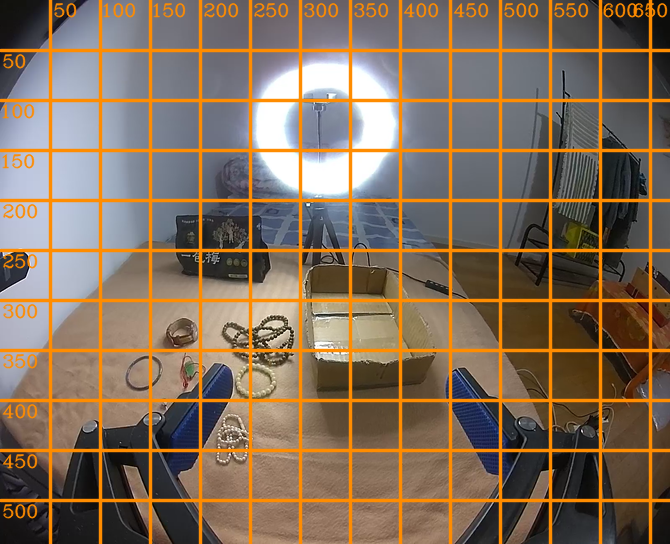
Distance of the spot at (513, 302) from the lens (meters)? About 1.23 m.
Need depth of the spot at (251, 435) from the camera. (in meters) About 0.26 m.
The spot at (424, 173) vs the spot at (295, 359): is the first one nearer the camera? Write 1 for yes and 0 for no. 0
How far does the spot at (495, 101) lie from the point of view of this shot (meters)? About 1.26 m.
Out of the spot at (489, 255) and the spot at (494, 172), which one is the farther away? The spot at (489, 255).
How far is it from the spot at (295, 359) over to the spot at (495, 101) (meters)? About 2.15 m.
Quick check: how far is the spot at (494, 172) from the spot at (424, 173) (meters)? About 0.60 m.
